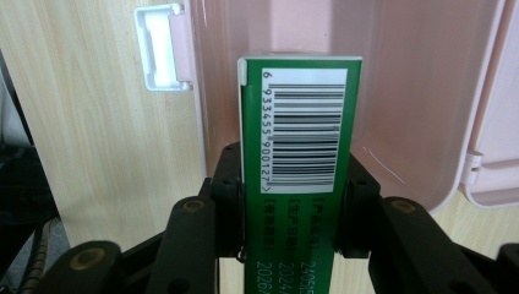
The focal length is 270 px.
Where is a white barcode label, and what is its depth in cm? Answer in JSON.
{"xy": [304, 91], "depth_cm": 6.8}
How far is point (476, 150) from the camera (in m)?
0.158
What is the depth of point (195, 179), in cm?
30.0
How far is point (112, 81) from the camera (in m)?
0.261
